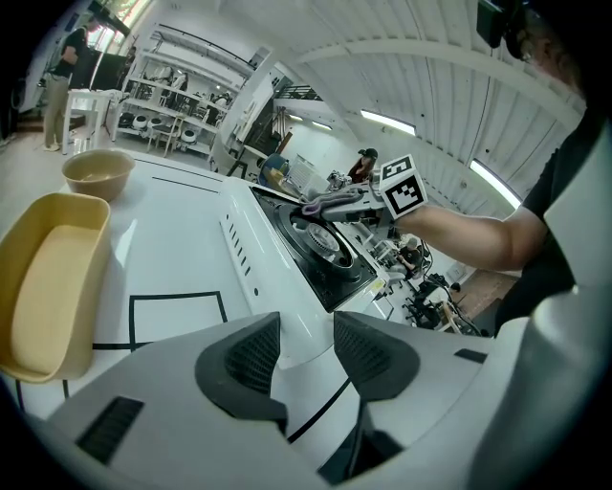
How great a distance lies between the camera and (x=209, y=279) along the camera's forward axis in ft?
0.539

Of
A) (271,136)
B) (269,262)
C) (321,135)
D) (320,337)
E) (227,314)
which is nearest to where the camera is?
(320,337)

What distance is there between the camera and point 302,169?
1.474 meters

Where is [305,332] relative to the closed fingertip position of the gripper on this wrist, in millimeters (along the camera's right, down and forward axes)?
(-9, 16, -9)

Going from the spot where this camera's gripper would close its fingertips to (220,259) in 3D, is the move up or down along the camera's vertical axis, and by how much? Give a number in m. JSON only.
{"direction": "up", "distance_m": 0.028}

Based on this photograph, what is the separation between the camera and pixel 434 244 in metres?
0.240

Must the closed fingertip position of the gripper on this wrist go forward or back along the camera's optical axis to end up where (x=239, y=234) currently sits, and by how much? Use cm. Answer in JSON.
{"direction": "forward", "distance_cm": 3.1}

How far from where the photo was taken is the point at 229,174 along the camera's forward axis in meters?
1.253

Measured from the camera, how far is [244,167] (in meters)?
1.293

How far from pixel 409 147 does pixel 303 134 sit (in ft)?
13.819

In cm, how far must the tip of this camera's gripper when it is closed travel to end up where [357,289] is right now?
6.9

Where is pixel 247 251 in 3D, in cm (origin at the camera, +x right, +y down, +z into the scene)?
(-5.8, 0.8, 13.3)

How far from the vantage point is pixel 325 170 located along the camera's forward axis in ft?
16.419

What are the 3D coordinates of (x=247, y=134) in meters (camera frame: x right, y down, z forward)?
(-2.176, -3.933, 4.303)

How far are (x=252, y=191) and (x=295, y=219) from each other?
0.228 feet

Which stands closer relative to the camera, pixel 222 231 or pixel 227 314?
pixel 227 314

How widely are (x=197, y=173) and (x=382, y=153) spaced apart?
554.2cm

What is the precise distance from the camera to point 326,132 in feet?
15.603

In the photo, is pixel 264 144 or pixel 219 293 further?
pixel 264 144

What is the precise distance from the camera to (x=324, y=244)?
7.25 inches

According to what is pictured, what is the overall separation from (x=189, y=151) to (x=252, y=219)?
3.555 metres

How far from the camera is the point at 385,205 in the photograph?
0.714 feet

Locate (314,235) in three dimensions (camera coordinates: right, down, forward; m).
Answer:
(0.009, -0.009, 0.184)

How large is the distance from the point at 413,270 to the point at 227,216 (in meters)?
3.612

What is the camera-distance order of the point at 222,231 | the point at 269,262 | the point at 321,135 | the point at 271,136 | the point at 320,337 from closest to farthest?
the point at 320,337
the point at 269,262
the point at 222,231
the point at 271,136
the point at 321,135

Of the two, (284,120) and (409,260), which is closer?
(409,260)

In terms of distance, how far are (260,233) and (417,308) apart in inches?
169.71
